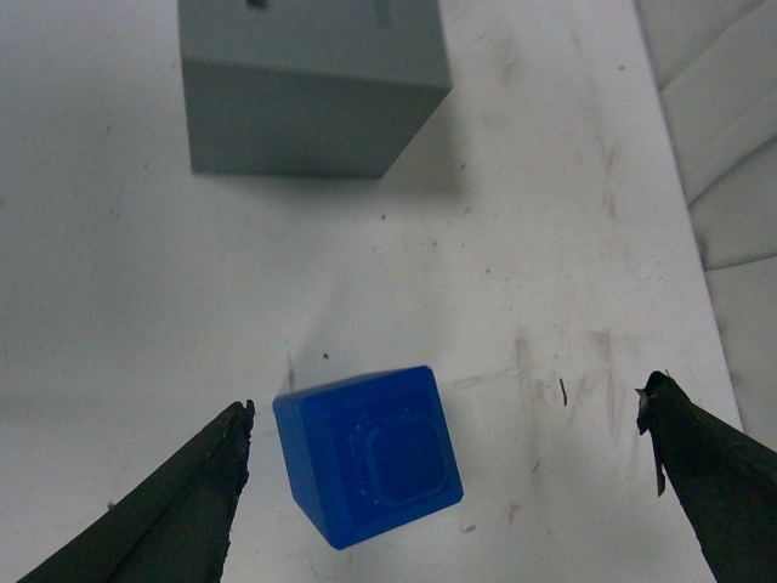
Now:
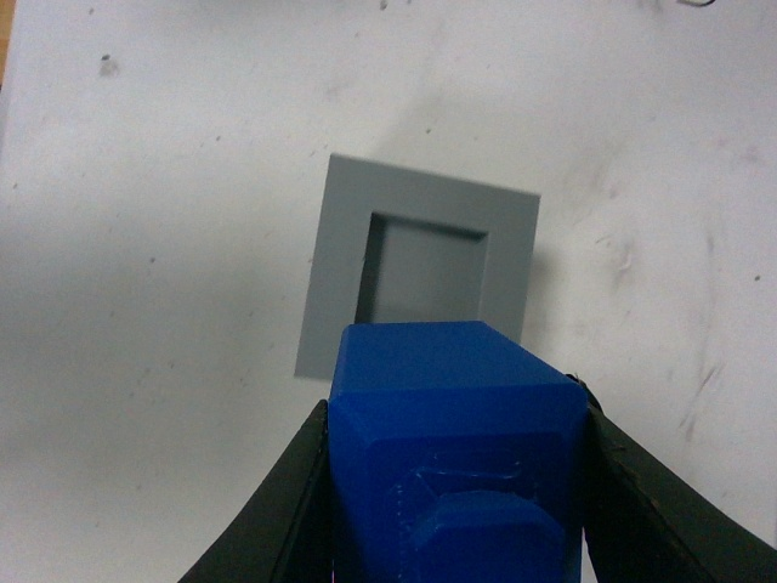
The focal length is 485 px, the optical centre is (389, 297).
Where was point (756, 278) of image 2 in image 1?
[621, 68]
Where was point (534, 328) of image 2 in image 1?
[445, 123]
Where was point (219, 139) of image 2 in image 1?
out of view
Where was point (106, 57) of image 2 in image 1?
out of view
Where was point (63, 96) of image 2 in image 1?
out of view
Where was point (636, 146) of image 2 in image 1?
out of view
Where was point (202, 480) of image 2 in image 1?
[78, 349]
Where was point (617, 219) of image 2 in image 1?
[490, 18]
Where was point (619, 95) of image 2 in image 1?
out of view
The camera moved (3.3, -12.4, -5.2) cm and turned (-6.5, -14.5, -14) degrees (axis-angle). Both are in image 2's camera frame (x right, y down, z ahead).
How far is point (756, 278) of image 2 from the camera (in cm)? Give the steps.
In image 1: (621, 68)
Lens distortion: small
With the camera's turn undone = (621, 68) rotated by (6.5, 14.5, 14) degrees = (894, 40)
Disparity in y = 40 − 278 = -238 px
Pixels from centre = 40 − 297 = -257 px
Depth = (focal length × move down − pixels from centre × move ahead) ÷ disparity = (485 × (-12.4) − (-257) × (-5.2)) ÷ (-238) = (-6014 − 1336.4) ÷ (-238) = -7350.4 ÷ (-238) = 30.9 cm
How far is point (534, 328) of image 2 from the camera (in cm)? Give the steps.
In image 1: (445, 123)
Lens distortion: small
With the camera's turn undone = (445, 123) rotated by (6.5, 14.5, 14) degrees = (636, 79)
Disparity in y = 79 − 328 = -249 px
Pixels from centre = 79 − 297 = -218 px
Depth = (focal length × move down − pixels from centre × move ahead) ÷ disparity = (485 × (-12.4) − (-218) × (-5.2)) ÷ (-249) = (-6014 − 1133.6) ÷ (-249) = -7147.6 ÷ (-249) = 28.7 cm
